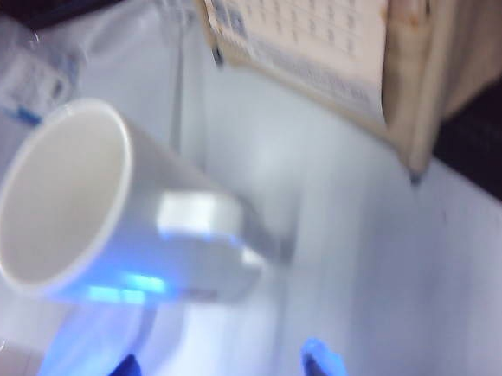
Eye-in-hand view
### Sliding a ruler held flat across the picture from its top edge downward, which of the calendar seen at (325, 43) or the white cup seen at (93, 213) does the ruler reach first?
the calendar

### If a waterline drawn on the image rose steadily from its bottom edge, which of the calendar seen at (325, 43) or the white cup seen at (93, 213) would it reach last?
the calendar

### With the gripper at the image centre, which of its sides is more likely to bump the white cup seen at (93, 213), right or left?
left

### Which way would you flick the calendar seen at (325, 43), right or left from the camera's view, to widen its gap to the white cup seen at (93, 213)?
right

